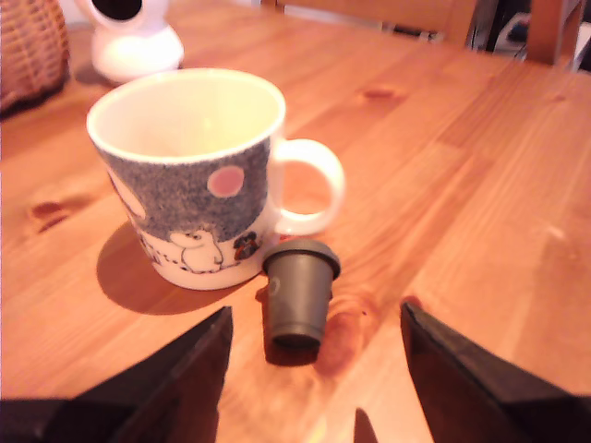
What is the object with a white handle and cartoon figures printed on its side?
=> A mug
How far back from the lens is the spot at <517, 305>? No need to be exact.
=> 20 cm
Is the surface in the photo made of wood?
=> Yes, the surface is wooden.
Estimate, in the real 3D scene, the distance from the coffee cup at pixel <185, 174> to the spot at <29, 114>. No need to be exact.
=> 28 cm
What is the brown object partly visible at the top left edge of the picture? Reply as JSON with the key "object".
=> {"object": "woven basket"}
Let me know the depth of the coffee cup at pixel <185, 174>. No need to be exact.
=> 15 cm
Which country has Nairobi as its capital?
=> Kenya
